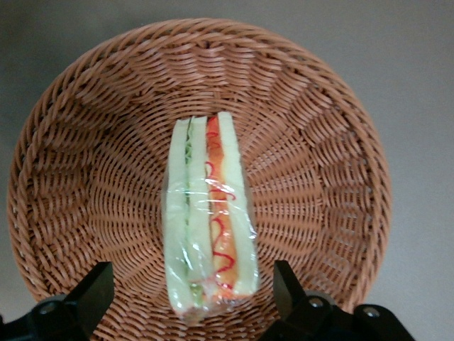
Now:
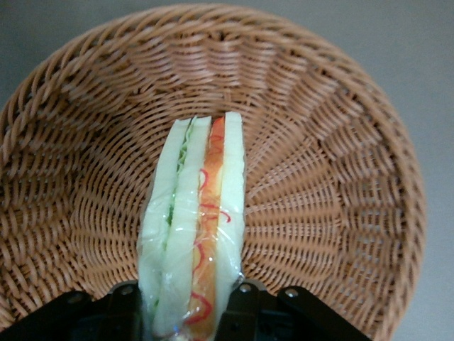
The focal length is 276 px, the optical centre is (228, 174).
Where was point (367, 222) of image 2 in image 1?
[344, 199]
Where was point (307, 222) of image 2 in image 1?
[292, 202]
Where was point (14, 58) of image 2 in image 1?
[34, 70]
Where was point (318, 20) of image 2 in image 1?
[296, 23]
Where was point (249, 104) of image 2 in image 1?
[236, 100]
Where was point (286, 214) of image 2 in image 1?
[272, 195]
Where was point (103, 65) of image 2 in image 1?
[110, 74]
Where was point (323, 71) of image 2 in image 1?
[295, 70]
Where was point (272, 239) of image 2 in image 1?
[261, 218]
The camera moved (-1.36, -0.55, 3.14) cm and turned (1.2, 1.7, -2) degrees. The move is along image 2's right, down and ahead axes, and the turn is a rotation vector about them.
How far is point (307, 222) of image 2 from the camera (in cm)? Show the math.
Same point in image 1: (292, 202)
Lens distortion: small
Without the rotation = (292, 202) rotated by (-1.2, -1.7, 2) degrees = (282, 210)
Parallax in x = 282 − 307 = -25 px
Pixels from centre = 282 − 228 = 54 px
Depth = (focal length × move right − pixels from centre × move ahead) / parallax = (276 × (-1.36) − 54 × 3.14) / (-25) = (-375.36 − 169.56) / (-25) = -544.92 / (-25) = 21.8 cm
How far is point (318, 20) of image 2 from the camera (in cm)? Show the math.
Same point in image 1: (296, 23)
Lens distortion: small
Without the rotation = (296, 23) rotated by (-1.2, -1.7, 2) degrees = (292, 34)
Parallax in x = 292 − 318 = -26 px
Pixels from centre = 292 − 228 = 64 px
Depth = (focal length × move right − pixels from centre × move ahead) / parallax = (276 × (-1.36) − 64 × 3.14) / (-26) = (-375.36 − 200.96) / (-26) = -576.32 / (-26) = 22.2 cm
